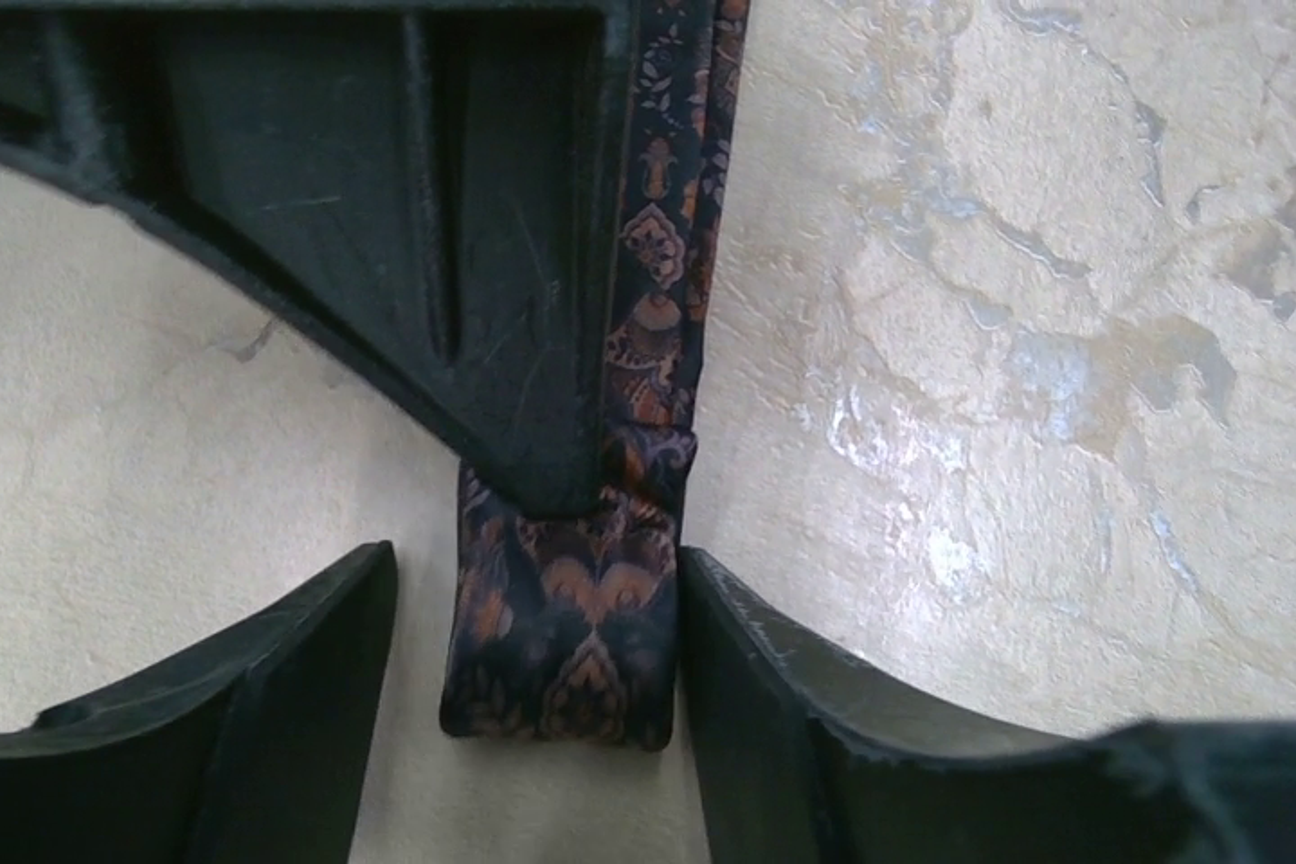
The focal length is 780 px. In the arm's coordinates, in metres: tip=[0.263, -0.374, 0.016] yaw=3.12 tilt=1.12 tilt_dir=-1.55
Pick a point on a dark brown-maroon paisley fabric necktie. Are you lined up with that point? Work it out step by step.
Dark brown-maroon paisley fabric necktie: at (564, 634)
Going straight down, the gripper lands at: (532, 562)
Gap right in the picture ~ 0.007 m
Gap up in the picture ~ -0.014 m
Picture right, in the arm's axes = (cos(yaw), sin(yaw)) = (cos(3.12), sin(3.12)) = (-1.000, 0.022)
Picture up, in the arm's axes = (-sin(yaw), cos(yaw)) = (-0.022, -1.000)
Move = gap right * picture right + gap up * picture up = 0.007 * (-1.000, 0.022) + (-0.014) * (-0.022, -1.000) = (-0.007, 0.014) m
Target = tip + move = (0.263, -0.374) + (-0.007, 0.014) = (0.256, -0.360) m
Distance to move = sqrt((-0.007)**2 + 0.014**2) = 0.016 m
Lined up (within 0.02 m)? 0.016 < 0.02, so yes
